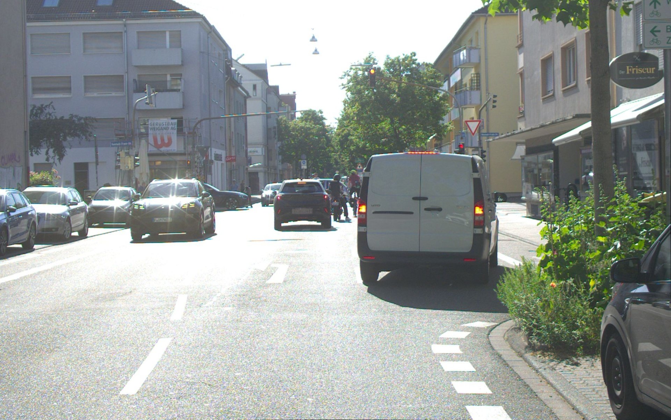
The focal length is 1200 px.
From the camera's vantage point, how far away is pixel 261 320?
1336cm

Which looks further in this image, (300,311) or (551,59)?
(551,59)

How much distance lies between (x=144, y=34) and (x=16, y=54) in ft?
117

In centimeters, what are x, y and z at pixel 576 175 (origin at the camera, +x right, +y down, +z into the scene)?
(787, -98, 3877)

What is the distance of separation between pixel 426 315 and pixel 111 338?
3.94 m

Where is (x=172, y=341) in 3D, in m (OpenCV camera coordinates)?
(-1.56, 1.31, 11.65)

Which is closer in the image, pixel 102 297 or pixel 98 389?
pixel 98 389

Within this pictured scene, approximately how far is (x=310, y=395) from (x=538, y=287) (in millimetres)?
3786

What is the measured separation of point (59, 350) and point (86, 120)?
2732 inches

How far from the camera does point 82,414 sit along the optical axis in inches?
317

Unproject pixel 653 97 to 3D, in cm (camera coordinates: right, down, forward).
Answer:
(759, -255, 2839)

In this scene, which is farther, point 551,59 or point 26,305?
point 551,59

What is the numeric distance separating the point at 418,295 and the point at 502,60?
6425 centimetres

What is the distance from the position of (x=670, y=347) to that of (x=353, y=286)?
1099 cm

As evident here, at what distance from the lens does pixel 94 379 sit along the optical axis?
9.46m

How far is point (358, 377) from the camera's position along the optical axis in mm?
9517

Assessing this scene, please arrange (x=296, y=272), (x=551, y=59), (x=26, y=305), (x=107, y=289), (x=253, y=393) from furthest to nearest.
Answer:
(x=551, y=59), (x=296, y=272), (x=107, y=289), (x=26, y=305), (x=253, y=393)

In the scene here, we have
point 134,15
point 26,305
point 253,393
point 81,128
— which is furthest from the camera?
point 134,15

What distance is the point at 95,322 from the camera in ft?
44.0

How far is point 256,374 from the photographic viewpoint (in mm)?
9717

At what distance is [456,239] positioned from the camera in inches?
644

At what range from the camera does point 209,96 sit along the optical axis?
259 feet

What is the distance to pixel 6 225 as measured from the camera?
2633cm
